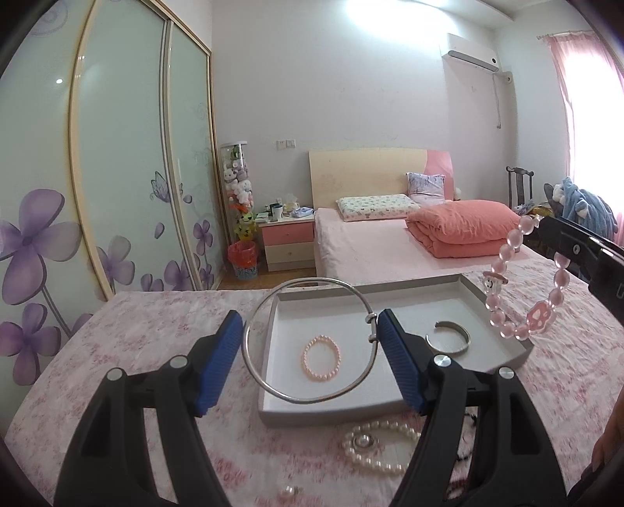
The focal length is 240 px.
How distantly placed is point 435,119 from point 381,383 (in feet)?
8.695

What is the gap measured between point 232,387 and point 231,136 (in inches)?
90.32

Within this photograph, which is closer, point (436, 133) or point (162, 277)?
point (162, 277)

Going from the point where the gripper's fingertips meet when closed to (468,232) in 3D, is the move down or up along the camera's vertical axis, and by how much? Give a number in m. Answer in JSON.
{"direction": "up", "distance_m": 0.149}

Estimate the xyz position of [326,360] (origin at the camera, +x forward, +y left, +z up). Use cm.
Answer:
(27.5, -1.8, -13.1)

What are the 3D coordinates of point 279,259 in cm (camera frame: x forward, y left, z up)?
(210.4, 28.1, -4.2)

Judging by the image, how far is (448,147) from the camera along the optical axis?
6.863 ft

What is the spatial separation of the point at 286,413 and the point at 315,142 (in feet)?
7.362

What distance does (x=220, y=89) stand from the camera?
1.817m

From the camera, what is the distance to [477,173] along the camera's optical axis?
2.189 m

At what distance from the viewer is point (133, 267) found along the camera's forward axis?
0.935 metres

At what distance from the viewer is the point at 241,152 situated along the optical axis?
6.293ft

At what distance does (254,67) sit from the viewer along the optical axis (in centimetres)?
175.6

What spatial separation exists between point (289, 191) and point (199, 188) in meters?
0.865

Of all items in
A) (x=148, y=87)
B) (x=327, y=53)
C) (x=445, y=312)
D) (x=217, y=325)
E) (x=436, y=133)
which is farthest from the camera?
(x=436, y=133)

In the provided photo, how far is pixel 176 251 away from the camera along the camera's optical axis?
1.387 metres

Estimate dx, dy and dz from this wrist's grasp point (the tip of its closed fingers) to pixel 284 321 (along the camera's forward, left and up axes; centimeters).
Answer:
(22.2, 4.0, -6.6)

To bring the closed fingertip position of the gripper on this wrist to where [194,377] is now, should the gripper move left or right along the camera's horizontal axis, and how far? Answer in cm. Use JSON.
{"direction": "left", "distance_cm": 4.0}

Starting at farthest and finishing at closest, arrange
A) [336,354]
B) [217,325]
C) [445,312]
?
[217,325] → [445,312] → [336,354]

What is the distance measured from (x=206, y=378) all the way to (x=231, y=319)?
0.125 feet

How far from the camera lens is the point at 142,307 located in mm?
398

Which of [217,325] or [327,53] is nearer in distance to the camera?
[217,325]

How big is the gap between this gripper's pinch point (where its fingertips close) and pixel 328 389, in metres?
0.155

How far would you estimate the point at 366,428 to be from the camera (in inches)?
7.11

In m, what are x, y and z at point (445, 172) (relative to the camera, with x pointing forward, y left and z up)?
(2.099, -1.391, 0.851)

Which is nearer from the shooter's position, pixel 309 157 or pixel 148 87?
pixel 148 87

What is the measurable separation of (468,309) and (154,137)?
5.354 ft
